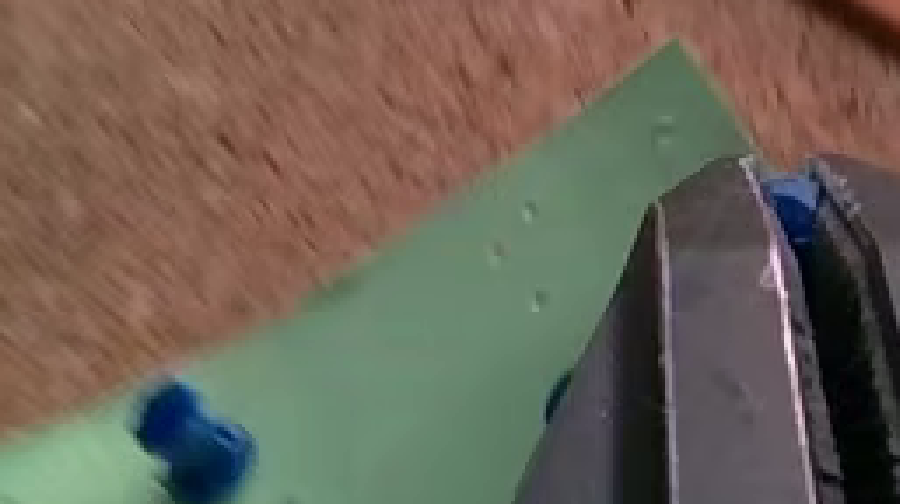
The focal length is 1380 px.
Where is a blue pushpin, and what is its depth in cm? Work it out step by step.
Location: (208, 456)
Edges: (145, 402), (234, 491)
Span in pixels = sqrt((234 - 145)^2 + (491 - 402)^2) = 126 px
Physical span: about 1.1 cm
Distance from the camera = focal length * physical span / span in pixels = 1380 * 1.1 / 126 = 12.0 cm
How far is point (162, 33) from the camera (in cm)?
14.2
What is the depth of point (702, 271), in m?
0.08
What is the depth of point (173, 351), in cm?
12.3
